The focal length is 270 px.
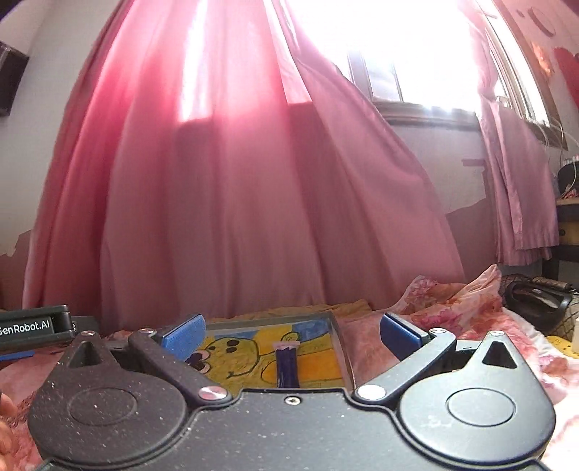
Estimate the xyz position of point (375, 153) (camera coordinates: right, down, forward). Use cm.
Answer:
(15.4, -18.0, 46.9)

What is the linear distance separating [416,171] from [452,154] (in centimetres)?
32.2

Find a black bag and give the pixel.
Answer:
(535, 301)

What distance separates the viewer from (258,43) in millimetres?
556

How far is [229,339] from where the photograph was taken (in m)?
0.50

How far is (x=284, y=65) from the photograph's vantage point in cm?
57.7

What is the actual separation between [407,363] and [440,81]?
943 mm

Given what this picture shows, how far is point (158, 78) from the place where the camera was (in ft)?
1.76

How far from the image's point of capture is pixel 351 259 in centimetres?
64.7

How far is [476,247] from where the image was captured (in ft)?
2.13

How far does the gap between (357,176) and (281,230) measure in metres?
0.22

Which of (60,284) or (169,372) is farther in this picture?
(60,284)

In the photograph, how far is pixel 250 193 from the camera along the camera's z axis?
608 mm

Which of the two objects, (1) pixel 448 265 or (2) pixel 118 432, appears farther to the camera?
(1) pixel 448 265

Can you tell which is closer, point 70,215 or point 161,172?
point 70,215

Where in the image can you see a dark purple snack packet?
[286, 365]

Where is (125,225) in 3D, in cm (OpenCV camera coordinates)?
(-39.8, -5.7, 55.3)

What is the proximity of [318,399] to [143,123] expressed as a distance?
2.287 feet

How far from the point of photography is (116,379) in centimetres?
5.2
